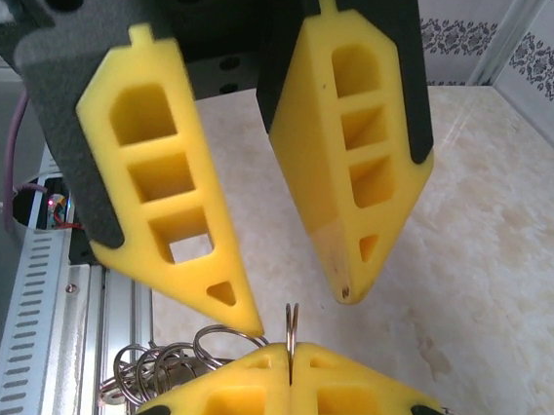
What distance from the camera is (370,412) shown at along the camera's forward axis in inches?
2.71

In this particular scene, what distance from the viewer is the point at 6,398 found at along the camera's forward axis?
319 mm

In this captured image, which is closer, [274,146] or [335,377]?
[335,377]

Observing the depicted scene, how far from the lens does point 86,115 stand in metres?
0.069

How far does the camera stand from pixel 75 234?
0.426m

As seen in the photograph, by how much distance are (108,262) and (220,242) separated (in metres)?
0.022

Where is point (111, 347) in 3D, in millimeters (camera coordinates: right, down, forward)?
(-154, 131, 357)

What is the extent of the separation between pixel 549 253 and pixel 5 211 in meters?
0.682

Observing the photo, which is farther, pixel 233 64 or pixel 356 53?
pixel 233 64

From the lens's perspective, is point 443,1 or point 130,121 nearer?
point 130,121

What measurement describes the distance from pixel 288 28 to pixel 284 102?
0.021 m

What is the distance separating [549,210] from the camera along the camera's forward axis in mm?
567

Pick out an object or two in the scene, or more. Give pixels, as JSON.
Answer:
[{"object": "thin metal ring", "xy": [292, 326]}]

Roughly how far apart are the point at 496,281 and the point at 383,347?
18.9cm

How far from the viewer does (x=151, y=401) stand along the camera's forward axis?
0.066 metres

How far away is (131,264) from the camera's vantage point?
75 millimetres

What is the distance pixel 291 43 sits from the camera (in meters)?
0.089

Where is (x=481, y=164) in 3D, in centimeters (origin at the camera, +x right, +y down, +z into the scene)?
(33.8, -7.2, 62.3)
